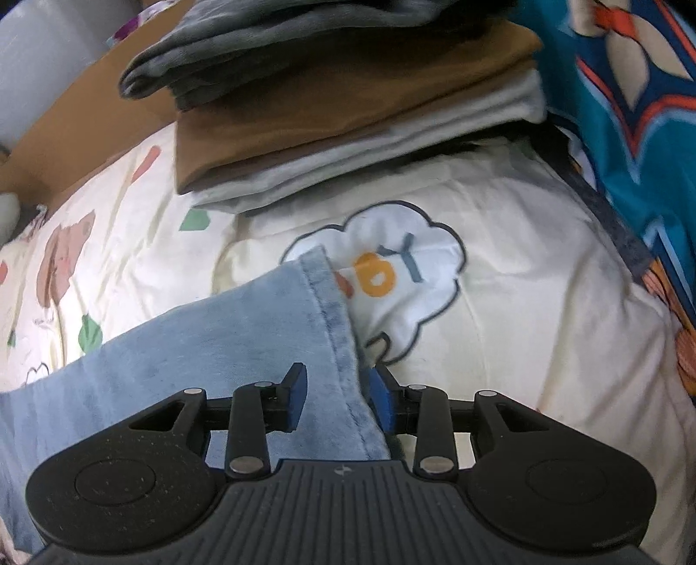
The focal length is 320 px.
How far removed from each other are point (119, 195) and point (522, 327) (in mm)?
562

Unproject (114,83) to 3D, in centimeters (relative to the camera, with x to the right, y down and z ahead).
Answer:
(-42.6, -39.0, 36.3)

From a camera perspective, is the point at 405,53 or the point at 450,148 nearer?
the point at 405,53

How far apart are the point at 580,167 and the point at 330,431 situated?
0.318 m

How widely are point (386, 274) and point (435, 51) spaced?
163 mm

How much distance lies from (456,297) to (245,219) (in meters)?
0.201

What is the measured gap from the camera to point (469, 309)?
0.682ft

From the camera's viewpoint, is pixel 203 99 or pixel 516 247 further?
pixel 516 247

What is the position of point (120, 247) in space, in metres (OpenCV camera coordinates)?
(-0.303, -0.067, 0.344)

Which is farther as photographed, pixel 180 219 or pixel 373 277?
pixel 180 219

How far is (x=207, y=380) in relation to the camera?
0.747ft

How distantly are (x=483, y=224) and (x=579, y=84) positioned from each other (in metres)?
0.142

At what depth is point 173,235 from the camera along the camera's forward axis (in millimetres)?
318

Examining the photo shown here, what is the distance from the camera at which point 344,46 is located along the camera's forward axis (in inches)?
6.34

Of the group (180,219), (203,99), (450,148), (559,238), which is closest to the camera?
(203,99)

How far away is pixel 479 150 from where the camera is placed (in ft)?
0.836

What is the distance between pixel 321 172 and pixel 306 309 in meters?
0.102

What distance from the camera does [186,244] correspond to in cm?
30.5

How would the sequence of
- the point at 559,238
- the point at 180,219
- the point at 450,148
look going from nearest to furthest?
the point at 559,238
the point at 450,148
the point at 180,219

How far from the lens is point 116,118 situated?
44.0cm

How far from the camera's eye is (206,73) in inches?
5.97

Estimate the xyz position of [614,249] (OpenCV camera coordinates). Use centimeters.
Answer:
(22.1, -4.1, 20.0)

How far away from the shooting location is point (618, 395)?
0.486ft
